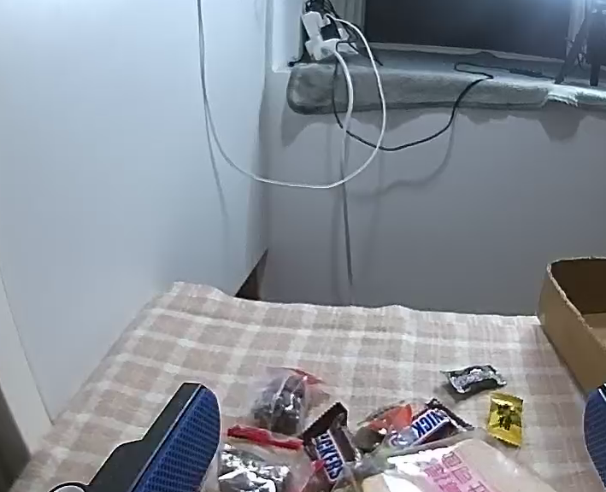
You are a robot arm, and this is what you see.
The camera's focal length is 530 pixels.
- How far away from the viewer does the spot at (348, 4) sit?
- About 56.0 in
- quick q: the spot at (521, 387) under 6.6 in from the cam?
- No
- Measure how far the spot at (465, 200) and the spot at (521, 387) are from each other.
- About 19.7 in
- Distance from the spot at (103, 454) to the spot at (209, 336)?
- About 6.3 in
